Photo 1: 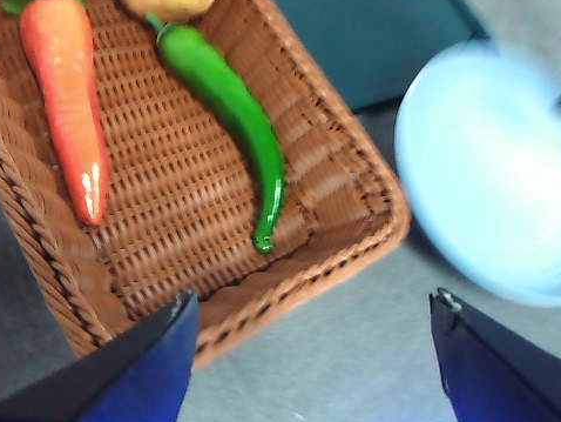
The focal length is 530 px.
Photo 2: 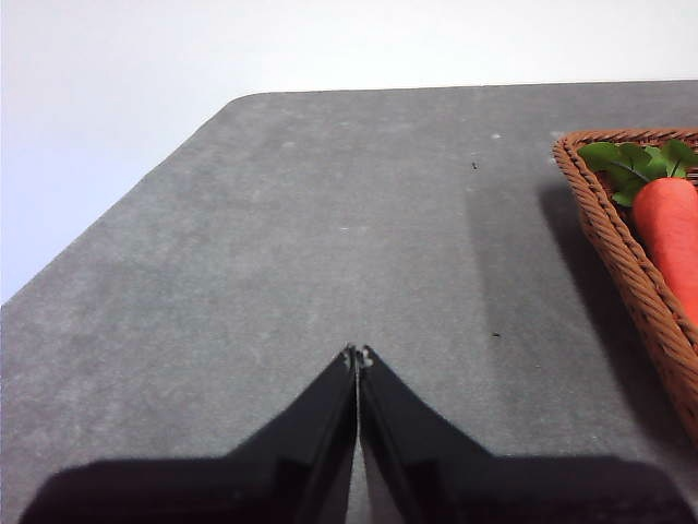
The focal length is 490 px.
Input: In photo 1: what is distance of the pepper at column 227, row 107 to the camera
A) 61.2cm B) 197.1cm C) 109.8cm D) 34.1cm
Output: D
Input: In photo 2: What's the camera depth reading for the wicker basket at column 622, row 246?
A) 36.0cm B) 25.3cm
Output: B
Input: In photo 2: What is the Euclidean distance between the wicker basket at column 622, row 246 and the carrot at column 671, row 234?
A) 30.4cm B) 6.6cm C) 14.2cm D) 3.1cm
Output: B
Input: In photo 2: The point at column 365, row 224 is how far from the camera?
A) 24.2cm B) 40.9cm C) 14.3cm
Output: B
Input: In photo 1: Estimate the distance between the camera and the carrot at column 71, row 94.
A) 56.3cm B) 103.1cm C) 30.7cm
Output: C
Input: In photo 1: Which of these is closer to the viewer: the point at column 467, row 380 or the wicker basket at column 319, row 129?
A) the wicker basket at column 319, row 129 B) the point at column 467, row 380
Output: B
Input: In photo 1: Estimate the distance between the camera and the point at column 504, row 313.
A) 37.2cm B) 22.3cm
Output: A
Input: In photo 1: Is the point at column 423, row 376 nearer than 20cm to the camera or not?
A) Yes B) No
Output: B
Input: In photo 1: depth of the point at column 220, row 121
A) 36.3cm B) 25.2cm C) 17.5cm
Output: A
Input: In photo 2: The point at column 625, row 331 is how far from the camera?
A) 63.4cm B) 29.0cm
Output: B
